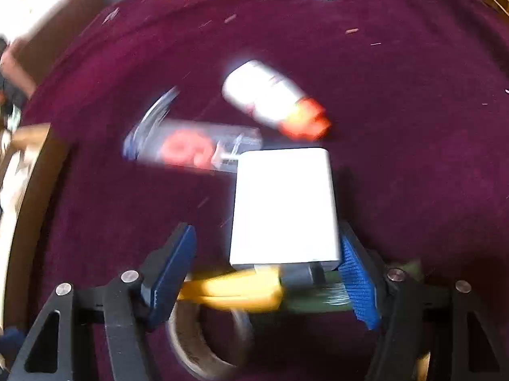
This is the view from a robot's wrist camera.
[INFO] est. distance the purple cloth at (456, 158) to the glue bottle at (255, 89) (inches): 5.2
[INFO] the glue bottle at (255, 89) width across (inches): 1.3
